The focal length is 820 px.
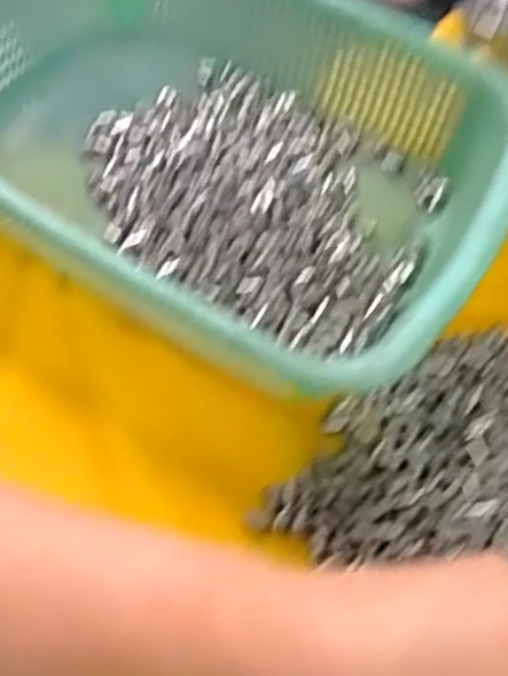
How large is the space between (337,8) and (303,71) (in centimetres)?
4.2

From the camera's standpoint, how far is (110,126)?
45.4 cm

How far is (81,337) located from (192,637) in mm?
170

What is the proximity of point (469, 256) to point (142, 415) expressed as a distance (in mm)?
160

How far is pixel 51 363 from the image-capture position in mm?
386

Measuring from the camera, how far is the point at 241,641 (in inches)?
10.25

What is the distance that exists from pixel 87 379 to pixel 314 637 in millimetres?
172

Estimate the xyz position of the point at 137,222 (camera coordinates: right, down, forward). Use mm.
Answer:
(-60, -59, 413)

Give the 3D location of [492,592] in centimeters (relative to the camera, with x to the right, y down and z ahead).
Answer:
(6.7, 7.0, 24.7)

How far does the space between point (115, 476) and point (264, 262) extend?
0.12m

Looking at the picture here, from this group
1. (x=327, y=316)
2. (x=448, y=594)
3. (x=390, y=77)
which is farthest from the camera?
(x=390, y=77)

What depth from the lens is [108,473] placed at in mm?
374

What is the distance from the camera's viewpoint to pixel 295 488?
0.36 m

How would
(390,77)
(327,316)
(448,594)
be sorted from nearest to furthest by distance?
1. (448,594)
2. (327,316)
3. (390,77)

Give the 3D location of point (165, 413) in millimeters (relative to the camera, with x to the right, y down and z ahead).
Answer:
(-40, 33, 380)

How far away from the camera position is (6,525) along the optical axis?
0.27 meters

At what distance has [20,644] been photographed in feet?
0.86

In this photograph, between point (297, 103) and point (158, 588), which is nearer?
point (158, 588)

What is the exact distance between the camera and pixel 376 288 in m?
0.41

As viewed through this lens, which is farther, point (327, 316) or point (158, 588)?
point (327, 316)

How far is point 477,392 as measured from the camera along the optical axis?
379 mm

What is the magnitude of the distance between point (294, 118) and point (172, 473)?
0.21 meters
